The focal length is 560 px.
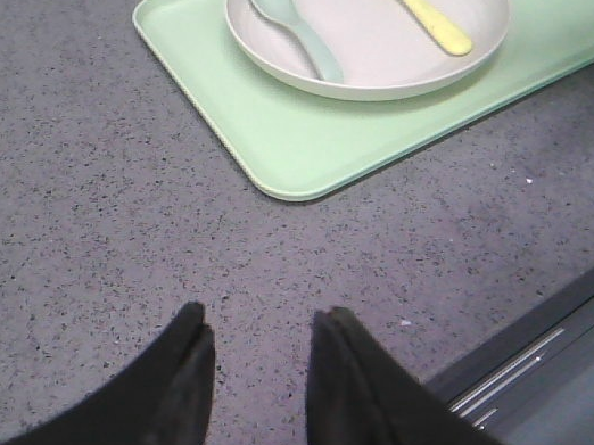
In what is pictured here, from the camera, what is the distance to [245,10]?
1.511 feet

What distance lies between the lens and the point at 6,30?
477 mm

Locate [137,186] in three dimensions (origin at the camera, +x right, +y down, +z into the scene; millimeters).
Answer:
(-107, -24, 369)

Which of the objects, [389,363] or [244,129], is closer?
[389,363]

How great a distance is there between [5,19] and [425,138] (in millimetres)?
381

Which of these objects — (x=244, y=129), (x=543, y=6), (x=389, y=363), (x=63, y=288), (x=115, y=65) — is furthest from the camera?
(x=543, y=6)

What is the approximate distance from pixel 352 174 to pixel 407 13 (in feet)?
0.642

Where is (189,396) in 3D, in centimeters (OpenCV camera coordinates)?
(-1.8, 2.9, 9.2)

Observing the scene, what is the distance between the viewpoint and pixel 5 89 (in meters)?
0.429

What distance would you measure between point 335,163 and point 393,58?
0.119 m

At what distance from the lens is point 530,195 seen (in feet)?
1.193

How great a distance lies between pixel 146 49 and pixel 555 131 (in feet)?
1.050

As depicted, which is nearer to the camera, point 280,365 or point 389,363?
point 389,363

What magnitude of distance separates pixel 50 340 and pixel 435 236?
23.0 cm

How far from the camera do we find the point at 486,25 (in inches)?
17.71

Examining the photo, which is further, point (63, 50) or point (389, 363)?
point (63, 50)

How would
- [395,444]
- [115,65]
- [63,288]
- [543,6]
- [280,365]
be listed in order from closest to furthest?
[395,444] → [280,365] → [63,288] → [115,65] → [543,6]

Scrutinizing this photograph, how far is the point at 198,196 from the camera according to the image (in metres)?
0.363

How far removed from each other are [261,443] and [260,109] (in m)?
0.234

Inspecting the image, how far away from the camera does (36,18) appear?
487 millimetres

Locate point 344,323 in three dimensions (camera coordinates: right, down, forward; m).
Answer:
(0.009, 0.020, 0.108)

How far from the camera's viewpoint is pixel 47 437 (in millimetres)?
67

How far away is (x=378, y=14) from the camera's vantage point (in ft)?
1.559
